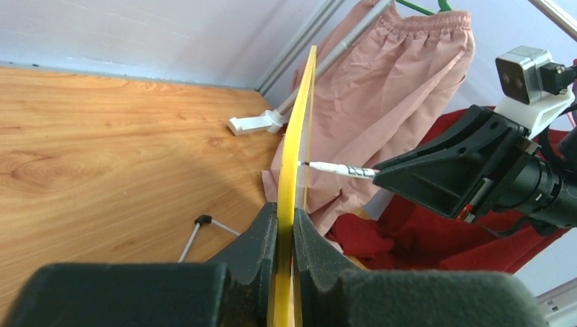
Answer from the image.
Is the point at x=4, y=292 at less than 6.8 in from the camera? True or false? false
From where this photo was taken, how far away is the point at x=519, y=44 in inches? 28.2 in
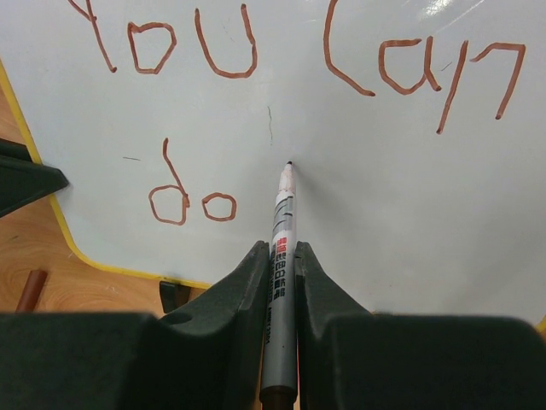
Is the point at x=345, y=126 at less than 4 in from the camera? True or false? false
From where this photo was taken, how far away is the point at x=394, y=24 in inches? 6.1 in
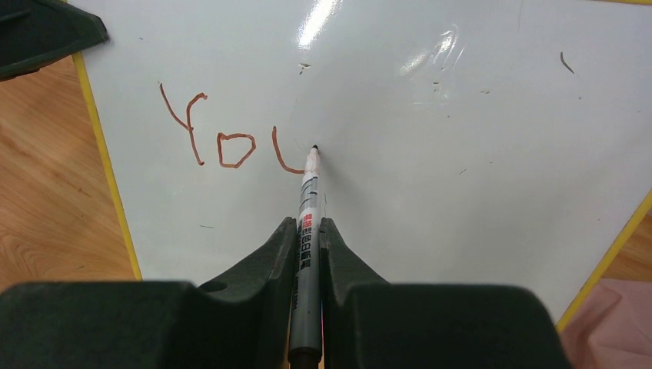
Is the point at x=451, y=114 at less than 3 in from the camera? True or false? false
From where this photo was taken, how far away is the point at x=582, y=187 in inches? 7.8 in
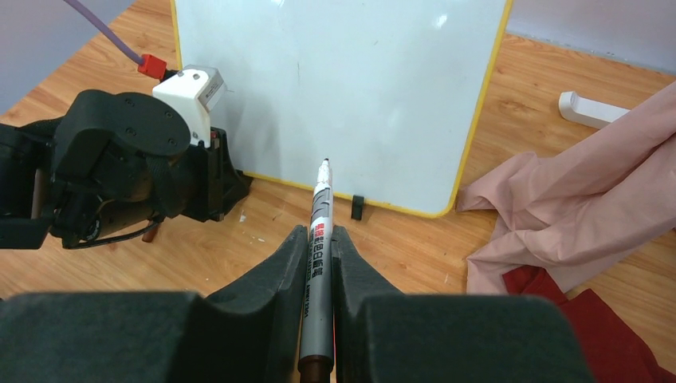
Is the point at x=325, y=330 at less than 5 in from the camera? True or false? true
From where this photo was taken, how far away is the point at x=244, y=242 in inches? 16.9 in
